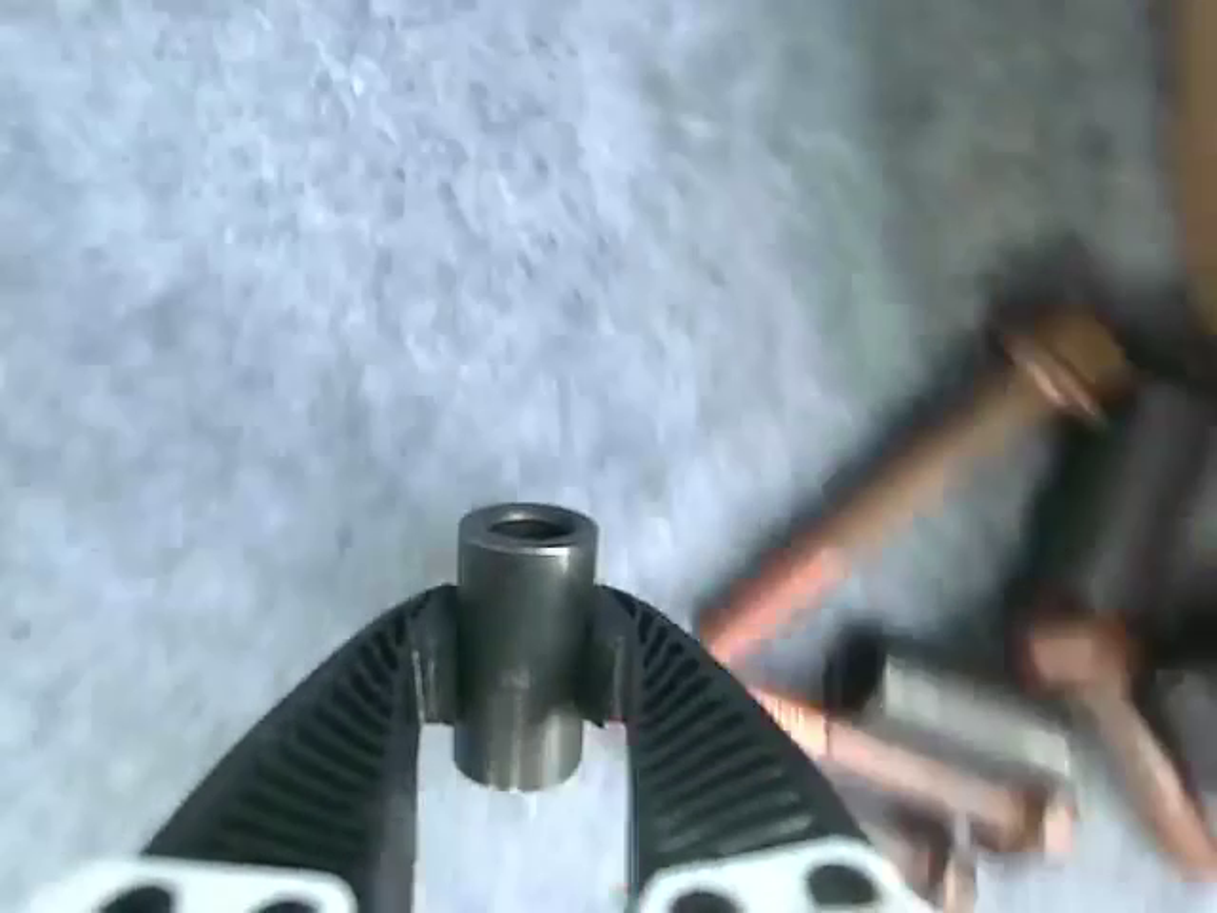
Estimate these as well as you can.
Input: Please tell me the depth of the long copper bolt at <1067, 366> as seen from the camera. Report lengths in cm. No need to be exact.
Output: I'd estimate 13 cm.
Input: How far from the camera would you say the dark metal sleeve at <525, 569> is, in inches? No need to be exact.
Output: 4 in or so.
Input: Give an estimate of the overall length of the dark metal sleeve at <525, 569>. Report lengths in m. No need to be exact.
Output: About 0.04 m, I think.
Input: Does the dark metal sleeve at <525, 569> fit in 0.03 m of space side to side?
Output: yes
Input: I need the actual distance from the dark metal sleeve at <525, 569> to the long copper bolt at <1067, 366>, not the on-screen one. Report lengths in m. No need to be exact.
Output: Straight line: 0.09 m.
